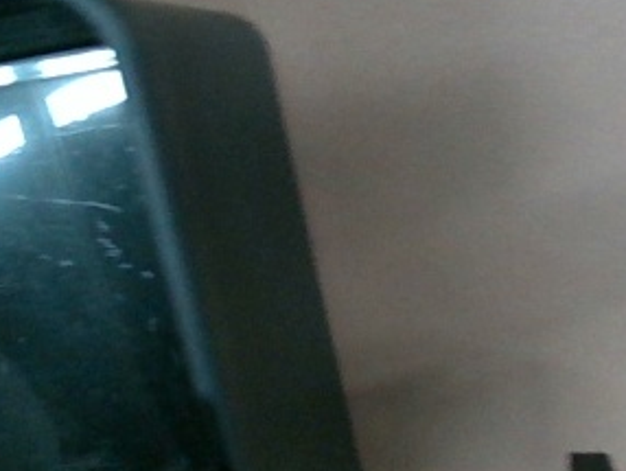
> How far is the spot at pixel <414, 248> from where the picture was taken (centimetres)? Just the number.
23.4
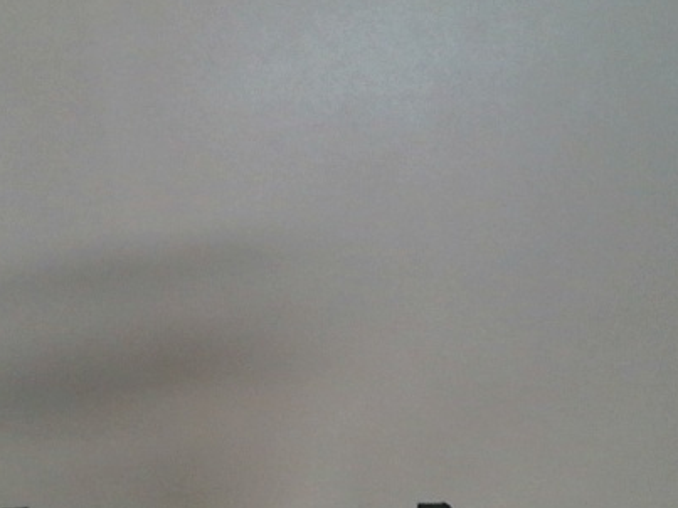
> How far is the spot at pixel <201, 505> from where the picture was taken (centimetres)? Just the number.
67.0
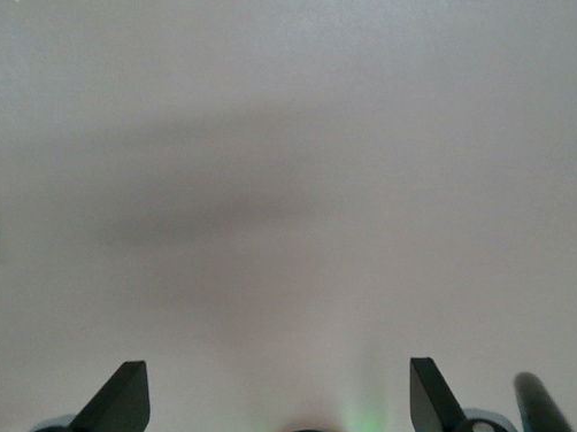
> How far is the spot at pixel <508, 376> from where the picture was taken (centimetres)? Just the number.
67.0
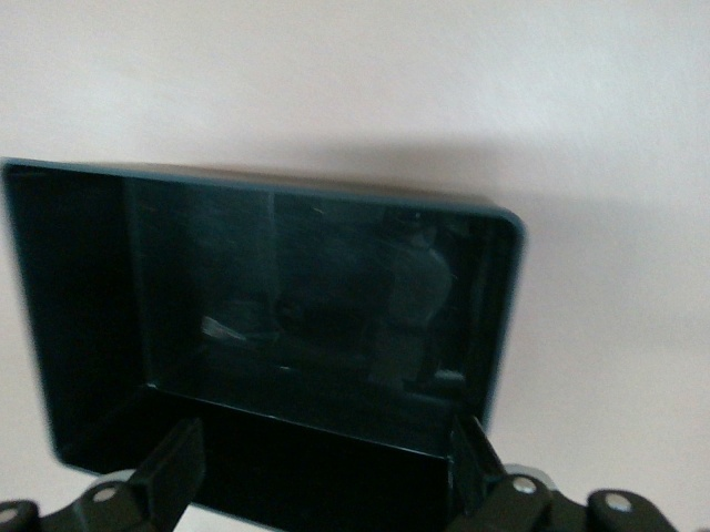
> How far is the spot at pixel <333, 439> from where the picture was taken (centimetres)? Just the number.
38.0
